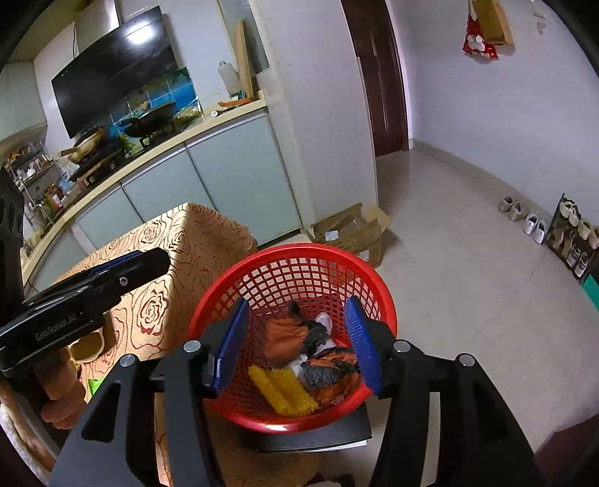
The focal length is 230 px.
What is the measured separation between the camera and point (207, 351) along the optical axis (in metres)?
0.069

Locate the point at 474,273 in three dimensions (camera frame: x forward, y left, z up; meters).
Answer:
(0.843, -0.830, -0.126)

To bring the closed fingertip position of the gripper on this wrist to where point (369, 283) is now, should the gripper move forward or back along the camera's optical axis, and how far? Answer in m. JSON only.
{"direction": "forward", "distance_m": 0.090}

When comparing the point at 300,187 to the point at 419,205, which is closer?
the point at 300,187

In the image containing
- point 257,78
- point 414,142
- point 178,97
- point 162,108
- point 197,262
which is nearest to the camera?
point 197,262

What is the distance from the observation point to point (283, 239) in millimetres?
1334

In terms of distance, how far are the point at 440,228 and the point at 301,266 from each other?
3.732 feet

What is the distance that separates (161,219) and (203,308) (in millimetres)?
298

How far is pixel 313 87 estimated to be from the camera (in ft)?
2.072

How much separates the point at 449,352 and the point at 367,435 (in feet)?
2.127

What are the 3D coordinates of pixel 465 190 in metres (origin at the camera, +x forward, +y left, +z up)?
(1.265, -1.170, 0.387)

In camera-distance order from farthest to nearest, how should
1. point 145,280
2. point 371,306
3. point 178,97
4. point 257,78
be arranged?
point 178,97 → point 257,78 → point 371,306 → point 145,280

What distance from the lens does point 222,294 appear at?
0.258 metres

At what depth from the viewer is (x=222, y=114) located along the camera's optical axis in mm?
832

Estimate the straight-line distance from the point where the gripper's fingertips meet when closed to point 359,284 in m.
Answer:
0.128

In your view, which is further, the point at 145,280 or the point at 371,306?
the point at 371,306

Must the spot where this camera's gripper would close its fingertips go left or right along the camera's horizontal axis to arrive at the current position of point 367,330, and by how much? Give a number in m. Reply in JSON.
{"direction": "right", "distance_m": 0.028}

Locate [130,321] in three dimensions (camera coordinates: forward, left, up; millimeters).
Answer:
(236, 223, -101)

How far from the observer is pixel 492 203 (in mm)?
1112

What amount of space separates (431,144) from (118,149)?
241.1cm

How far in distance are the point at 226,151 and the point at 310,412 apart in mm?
980

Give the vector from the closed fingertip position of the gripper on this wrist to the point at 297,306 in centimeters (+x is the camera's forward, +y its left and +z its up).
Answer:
(19.3, 0.2, -4.9)

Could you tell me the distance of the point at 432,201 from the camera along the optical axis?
1.278 meters

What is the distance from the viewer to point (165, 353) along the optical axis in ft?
0.652

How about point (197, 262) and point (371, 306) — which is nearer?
point (371, 306)

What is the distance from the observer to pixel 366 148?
83.9 centimetres

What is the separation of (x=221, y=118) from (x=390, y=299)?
945 millimetres
